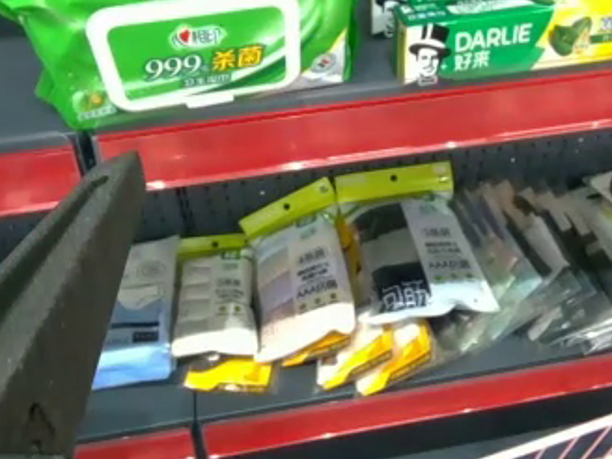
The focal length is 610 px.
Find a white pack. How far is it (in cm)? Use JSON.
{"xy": [215, 318], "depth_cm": 81.0}
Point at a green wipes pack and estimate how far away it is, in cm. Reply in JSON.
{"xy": [191, 13], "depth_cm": 34.5}
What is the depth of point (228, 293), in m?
0.829
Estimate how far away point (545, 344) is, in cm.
100.6
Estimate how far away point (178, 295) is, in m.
0.825
